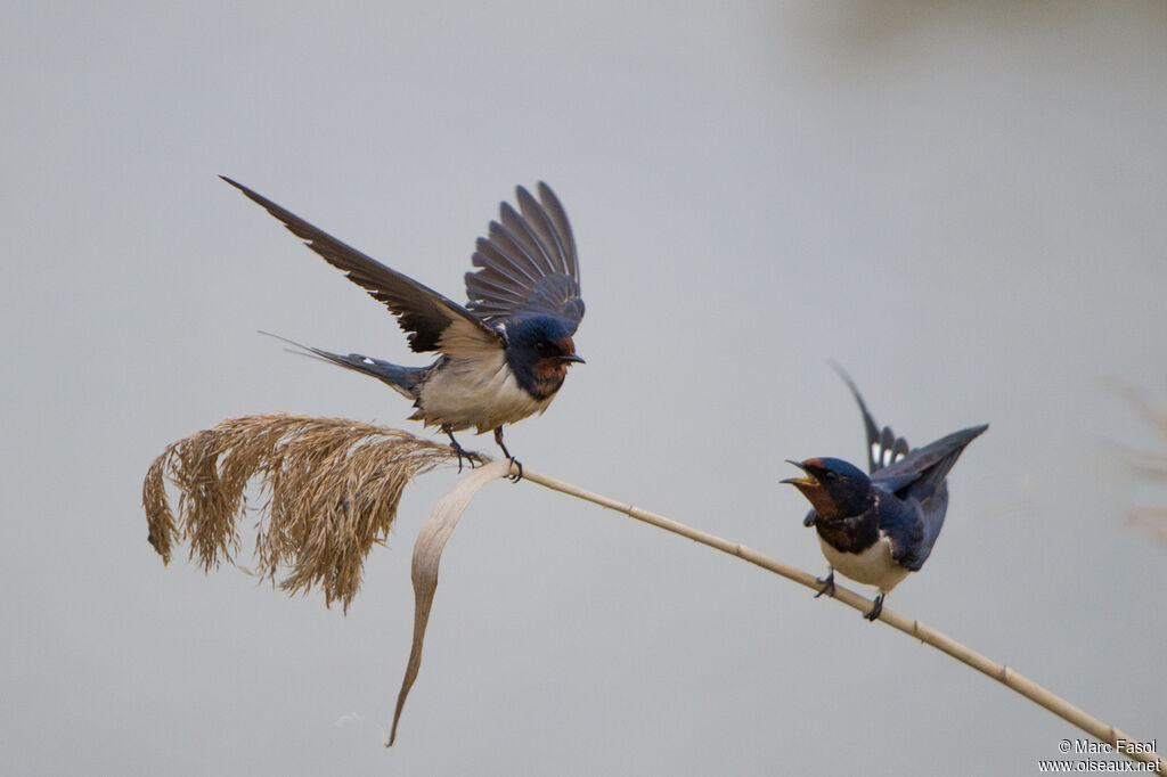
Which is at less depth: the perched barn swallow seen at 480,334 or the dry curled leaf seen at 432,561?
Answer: the dry curled leaf
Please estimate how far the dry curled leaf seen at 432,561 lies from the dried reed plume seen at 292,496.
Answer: approx. 8.1 cm
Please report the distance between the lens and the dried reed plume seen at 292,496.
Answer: approx. 66.5 cm
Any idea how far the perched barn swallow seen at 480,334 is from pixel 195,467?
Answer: approx. 15.8 cm
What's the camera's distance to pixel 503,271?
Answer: approx. 91.1 cm
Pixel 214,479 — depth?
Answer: approx. 68.3 cm
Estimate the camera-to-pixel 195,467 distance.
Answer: approx. 67.8 cm
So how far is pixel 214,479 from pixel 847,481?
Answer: approx. 26.1 cm
